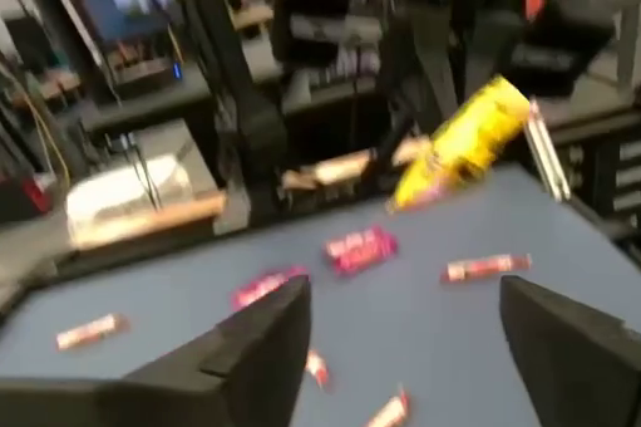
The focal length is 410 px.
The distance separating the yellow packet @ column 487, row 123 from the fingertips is 7.8 cm.
